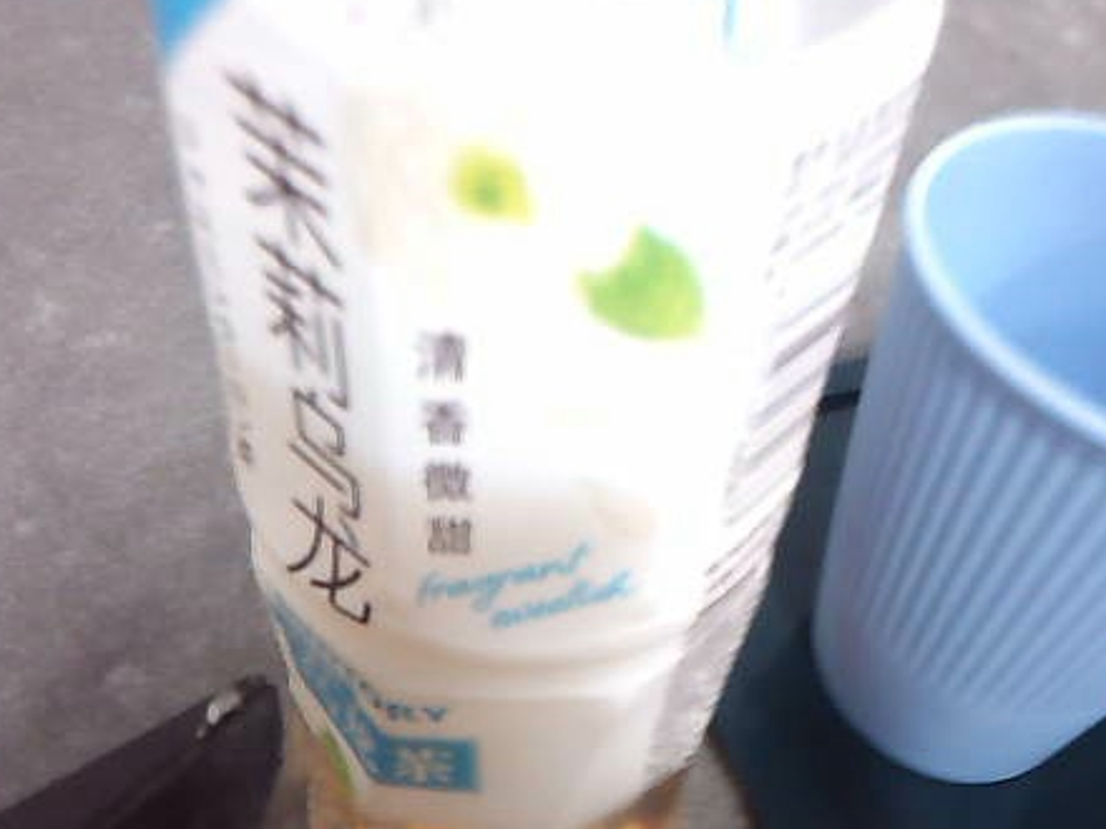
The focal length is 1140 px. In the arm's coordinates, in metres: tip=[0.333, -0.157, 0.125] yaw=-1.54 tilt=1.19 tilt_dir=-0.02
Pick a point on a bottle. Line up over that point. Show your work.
Bottle: pixel (541, 101)
Spot straight below the gripper: (716, 703)
Offset right in the picture ≈ -0.021 m
Offset up in the picture ≈ -0.002 m
Picture right, in the arm's axes = (cos(yaw), sin(yaw)) = (cos(-1.54), sin(-1.54)) = (0.031, -1.000)
Picture up, in the arm's axes = (-sin(yaw), cos(yaw)) = (1.000, 0.031)
Move = offset right × picture right + offset up × picture up = -0.021 × (0.031, -1.000) + (-0.002) × (1.000, 0.031) = (-0.003, 0.021) m
Target = tip + move = (0.333, -0.157) + (-0.003, 0.021) = (0.330, -0.136) m
Distance to move = √((-0.003)² + 0.021²) = 0.021 m
Already lined up (within 0.02 m)? 0.021 ≥ 0.02, so no
